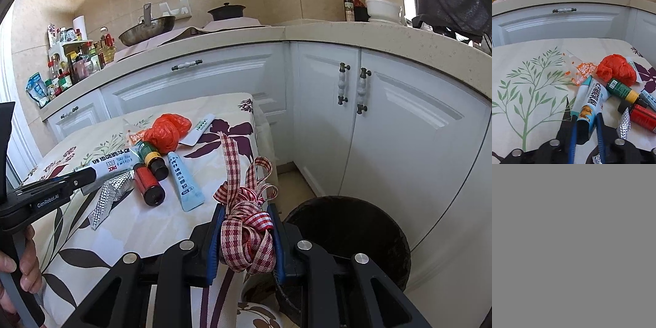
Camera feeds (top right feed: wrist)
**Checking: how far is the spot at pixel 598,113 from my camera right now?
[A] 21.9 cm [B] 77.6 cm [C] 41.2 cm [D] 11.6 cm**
D

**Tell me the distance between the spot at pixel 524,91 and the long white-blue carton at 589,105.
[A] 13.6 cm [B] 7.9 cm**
A

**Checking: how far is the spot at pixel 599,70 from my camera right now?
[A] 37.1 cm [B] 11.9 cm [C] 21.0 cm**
C

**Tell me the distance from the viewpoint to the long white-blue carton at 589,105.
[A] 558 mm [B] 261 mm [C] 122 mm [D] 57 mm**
C

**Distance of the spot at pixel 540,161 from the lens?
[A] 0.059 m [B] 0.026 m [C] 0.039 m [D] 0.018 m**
A

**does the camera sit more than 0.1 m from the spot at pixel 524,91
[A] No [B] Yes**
B

